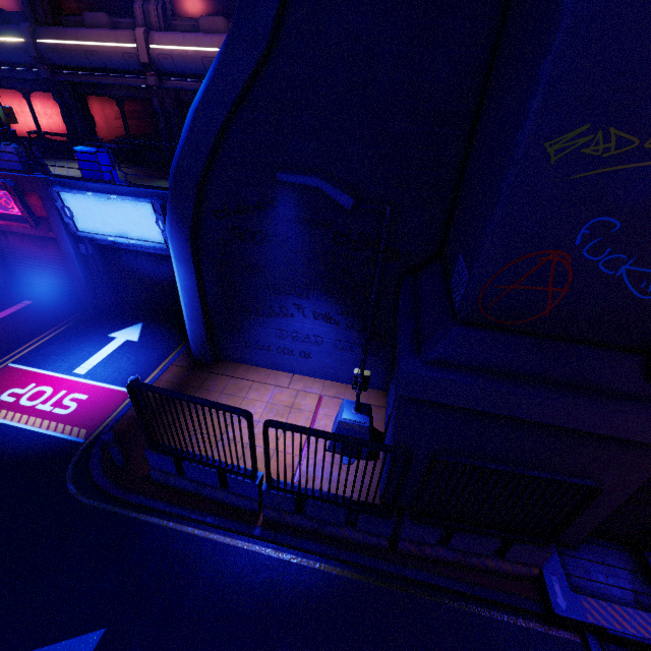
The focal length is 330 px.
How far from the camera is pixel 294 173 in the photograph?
5.14 meters

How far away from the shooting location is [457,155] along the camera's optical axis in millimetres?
6254

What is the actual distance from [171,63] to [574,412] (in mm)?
16586

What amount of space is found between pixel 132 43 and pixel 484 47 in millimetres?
13508

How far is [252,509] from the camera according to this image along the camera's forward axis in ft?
21.8

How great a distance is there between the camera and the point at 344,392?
9.75 meters

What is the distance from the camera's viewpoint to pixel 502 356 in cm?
472

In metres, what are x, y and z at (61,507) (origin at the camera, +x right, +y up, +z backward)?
(-5.50, -3.78, -6.78)

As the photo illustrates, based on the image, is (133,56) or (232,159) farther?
(133,56)

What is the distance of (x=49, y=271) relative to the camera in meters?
13.5

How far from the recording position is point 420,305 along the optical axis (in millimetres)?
6121

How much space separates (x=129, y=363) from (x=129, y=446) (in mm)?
3521

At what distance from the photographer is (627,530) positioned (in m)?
6.43

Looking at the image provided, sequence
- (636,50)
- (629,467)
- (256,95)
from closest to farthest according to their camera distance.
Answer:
(636,50) < (629,467) < (256,95)

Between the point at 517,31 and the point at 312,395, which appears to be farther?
the point at 312,395

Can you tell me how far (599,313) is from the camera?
436 cm

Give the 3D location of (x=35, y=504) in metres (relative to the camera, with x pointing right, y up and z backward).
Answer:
(-6.06, -3.73, -6.80)

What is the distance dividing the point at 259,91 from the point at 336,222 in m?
2.91

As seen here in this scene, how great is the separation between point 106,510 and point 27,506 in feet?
5.28

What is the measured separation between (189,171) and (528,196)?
21.7ft

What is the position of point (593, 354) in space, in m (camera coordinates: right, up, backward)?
(3.78, -0.41, -4.59)

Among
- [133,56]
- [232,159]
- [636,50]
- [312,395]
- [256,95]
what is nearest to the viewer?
[636,50]

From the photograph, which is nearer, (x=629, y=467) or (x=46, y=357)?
(x=629, y=467)
